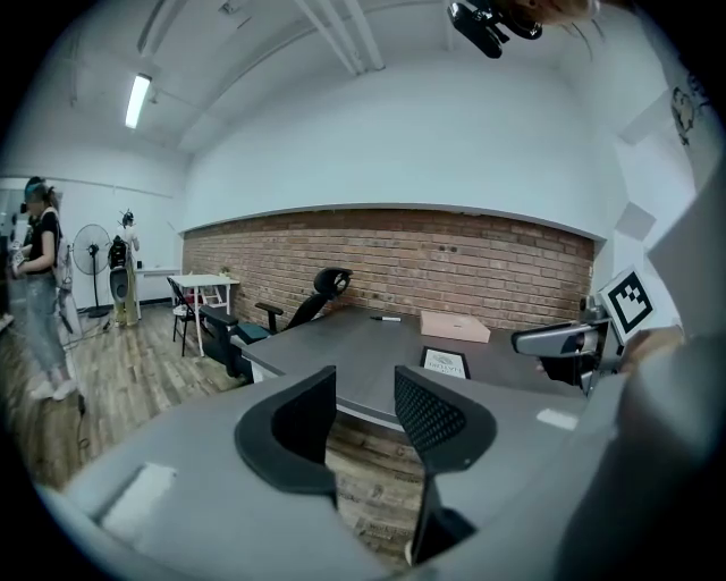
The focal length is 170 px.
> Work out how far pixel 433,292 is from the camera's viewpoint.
Pixel 433,292 sits about 99.7 cm away.
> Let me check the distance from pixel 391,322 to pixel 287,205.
roughly 111.7 cm
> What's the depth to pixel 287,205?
It's 115.7 cm away.
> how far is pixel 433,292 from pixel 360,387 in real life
About 78.7 cm apart.
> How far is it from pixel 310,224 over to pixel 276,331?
I'd say 92.0 cm.
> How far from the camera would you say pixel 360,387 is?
The camera is 36.7 cm from pixel 360,387.
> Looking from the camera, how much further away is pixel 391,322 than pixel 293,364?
Just about 46.0 cm.
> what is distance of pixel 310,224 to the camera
It's roughly 124.8 cm from the lens.
